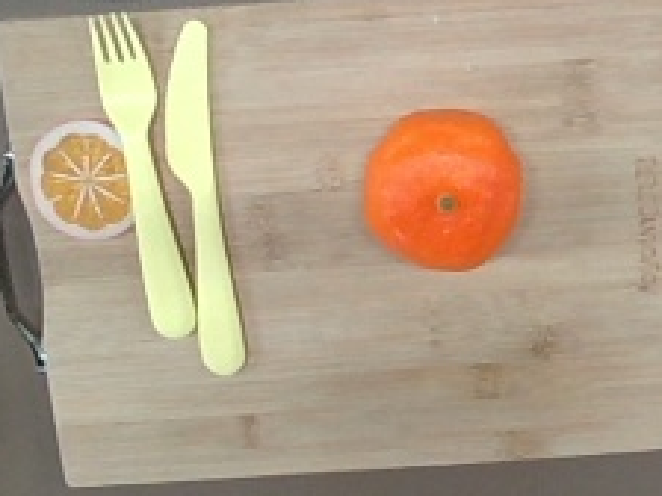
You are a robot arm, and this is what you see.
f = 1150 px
After a left-right mirror of this image, would the part of the cutting board at x=551, y=352 sit in the right or left half?
left
If the orange at x=444, y=166 swapped spots with whatever lies at the centre of the frame, would the orange at x=444, y=166 head left or right?
left
